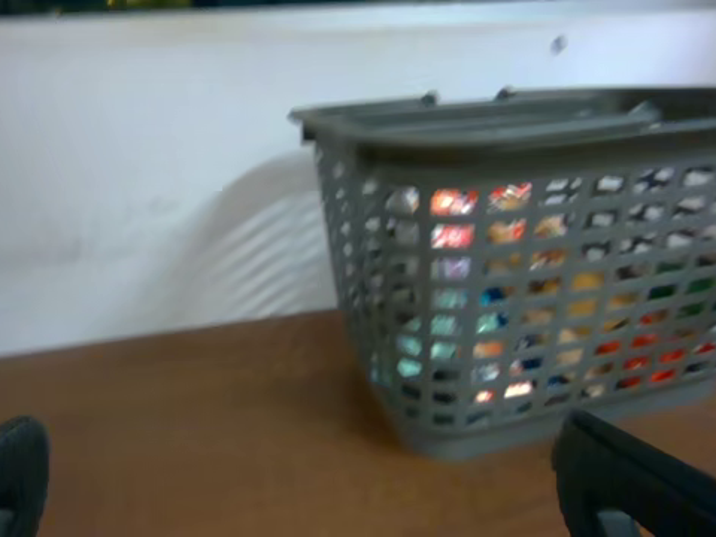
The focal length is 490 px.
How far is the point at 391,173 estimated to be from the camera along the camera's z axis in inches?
11.75

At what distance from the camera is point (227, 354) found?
0.584m

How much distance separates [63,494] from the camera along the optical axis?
1.257ft

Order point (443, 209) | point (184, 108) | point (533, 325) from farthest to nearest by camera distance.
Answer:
point (184, 108) > point (533, 325) > point (443, 209)

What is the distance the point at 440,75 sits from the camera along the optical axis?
0.622 meters

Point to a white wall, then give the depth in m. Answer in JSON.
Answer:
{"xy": [64, 194], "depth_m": 0.544}

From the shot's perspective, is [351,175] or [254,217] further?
[254,217]

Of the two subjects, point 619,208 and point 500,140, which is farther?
point 619,208

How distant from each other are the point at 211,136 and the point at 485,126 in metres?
0.323

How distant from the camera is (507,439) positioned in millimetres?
430

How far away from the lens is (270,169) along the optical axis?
1.974 feet

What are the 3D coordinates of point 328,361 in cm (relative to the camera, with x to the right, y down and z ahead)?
(-3.5, 10.9, 56.8)

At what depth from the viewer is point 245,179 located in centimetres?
59.7

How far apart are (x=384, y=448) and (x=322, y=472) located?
0.199 feet

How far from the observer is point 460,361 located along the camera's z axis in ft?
1.185

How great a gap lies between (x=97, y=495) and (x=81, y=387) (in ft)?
0.581

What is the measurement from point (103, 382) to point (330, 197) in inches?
13.30

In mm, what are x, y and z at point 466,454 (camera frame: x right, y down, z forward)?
(92, 159, 421)
